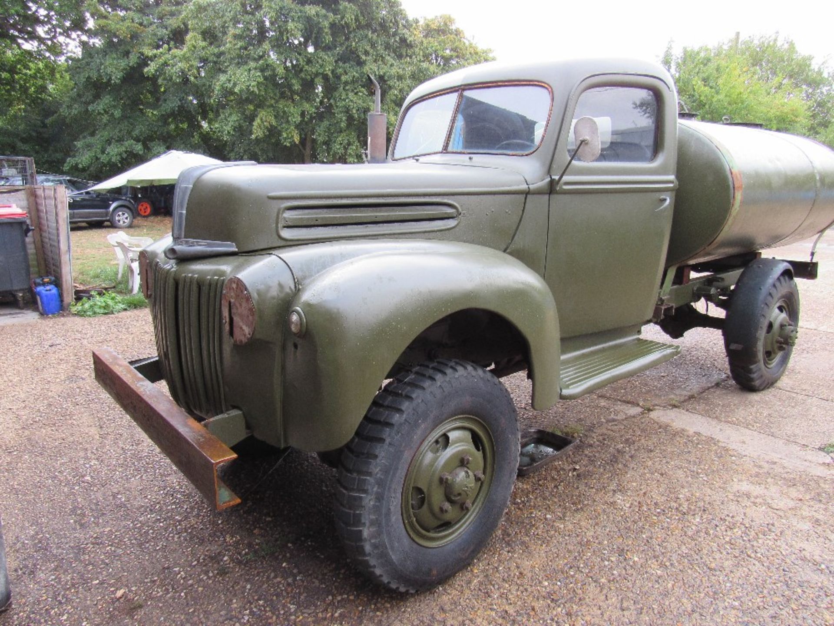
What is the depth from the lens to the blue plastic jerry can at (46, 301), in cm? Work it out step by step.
Edge pixels: (47, 284), (47, 315)
Actual span across the view ~ 33.7 cm
Span in the image = 315 - 284 = 31 px
Focal length ~ 610 px
Depth = focal length * actual span / span in the image = 610 * 33.7 / 31 = 663.1 cm
